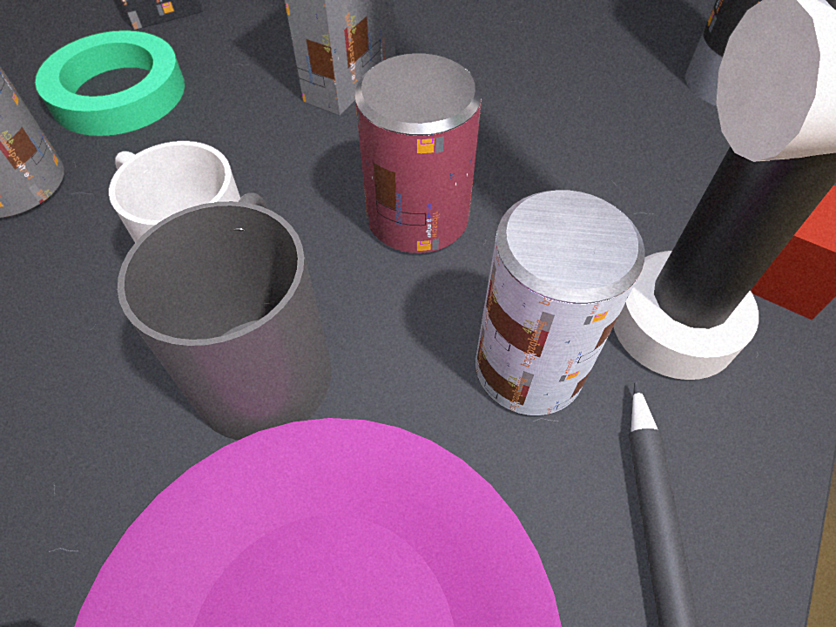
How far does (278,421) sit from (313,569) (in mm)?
78

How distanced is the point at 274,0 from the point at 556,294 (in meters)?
0.513

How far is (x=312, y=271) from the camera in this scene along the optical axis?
40.5 centimetres

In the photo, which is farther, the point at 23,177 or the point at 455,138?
the point at 23,177

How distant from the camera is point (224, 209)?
0.295 m

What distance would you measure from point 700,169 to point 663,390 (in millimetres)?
206

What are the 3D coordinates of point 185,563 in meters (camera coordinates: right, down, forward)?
(-0.114, 0.123, 0.290)

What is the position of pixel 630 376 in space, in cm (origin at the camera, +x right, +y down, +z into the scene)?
(12.9, 3.9, 36.0)

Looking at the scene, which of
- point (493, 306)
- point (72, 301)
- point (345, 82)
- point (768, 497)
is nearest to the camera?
point (493, 306)

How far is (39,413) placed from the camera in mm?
346

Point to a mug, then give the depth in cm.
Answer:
(223, 294), 34.7 cm

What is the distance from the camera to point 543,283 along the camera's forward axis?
9.76 inches

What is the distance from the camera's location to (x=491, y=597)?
28.1 centimetres

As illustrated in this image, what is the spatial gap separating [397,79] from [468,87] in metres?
0.042

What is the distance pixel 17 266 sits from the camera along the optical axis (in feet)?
1.334

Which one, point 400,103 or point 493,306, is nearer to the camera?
point 493,306

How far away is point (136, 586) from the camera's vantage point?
0.279 m

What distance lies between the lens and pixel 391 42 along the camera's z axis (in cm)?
52.2
